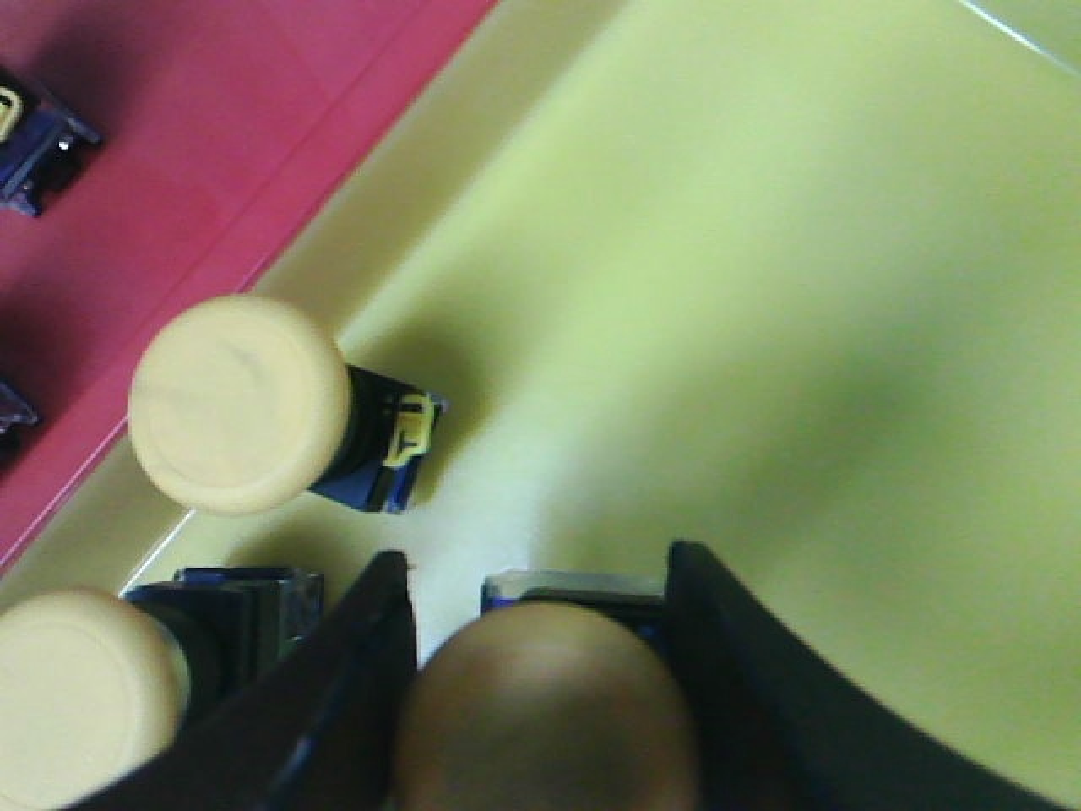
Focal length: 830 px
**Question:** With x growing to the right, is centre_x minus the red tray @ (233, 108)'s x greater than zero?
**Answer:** yes

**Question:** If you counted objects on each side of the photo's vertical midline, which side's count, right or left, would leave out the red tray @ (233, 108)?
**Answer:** right

